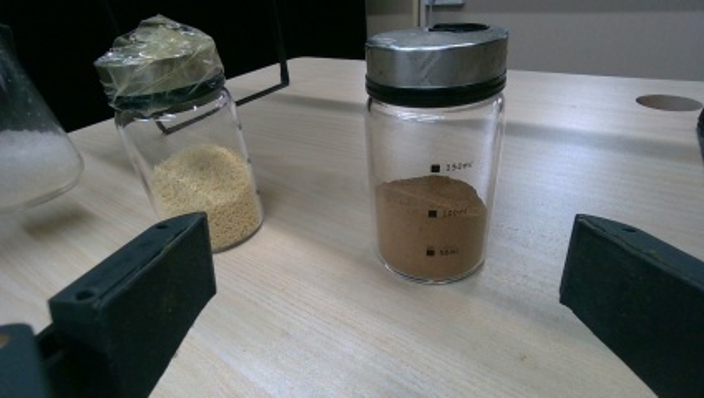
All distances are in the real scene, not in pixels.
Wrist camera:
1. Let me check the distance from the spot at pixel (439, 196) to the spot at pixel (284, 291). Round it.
About 9 cm.
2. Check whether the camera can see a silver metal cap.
Yep.
